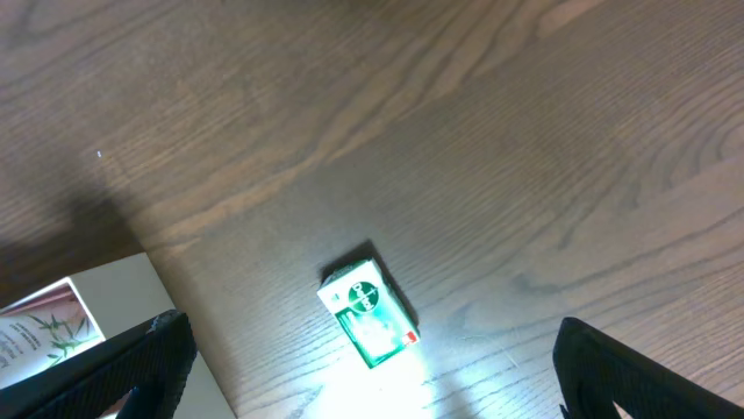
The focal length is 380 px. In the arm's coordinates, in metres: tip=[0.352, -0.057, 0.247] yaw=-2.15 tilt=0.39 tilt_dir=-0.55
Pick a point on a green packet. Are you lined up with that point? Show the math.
Green packet: at (357, 296)
Going straight down, the gripper lands at: (373, 235)
Offset right in the image: about -0.013 m
Offset up in the image: about -0.049 m
Image right, in the arm's axes = (cos(yaw), sin(yaw)) = (cos(-2.15), sin(-2.15)) = (-0.547, -0.837)
Image up, in the arm's axes = (-sin(yaw), cos(yaw)) = (0.837, -0.547)
Move = offset right * image right + offset up * image up = -0.013 * (-0.547, -0.837) + (-0.049) * (0.837, -0.547) = (-0.034, 0.038) m
New position = tip + move = (0.352, -0.057) + (-0.034, 0.038) = (0.318, -0.019) m
Length of the move = sqrt((-0.034)^2 + 0.038^2) = 0.051 m
Lined up (within 0.02 m)? 0.051 >= 0.02, so no
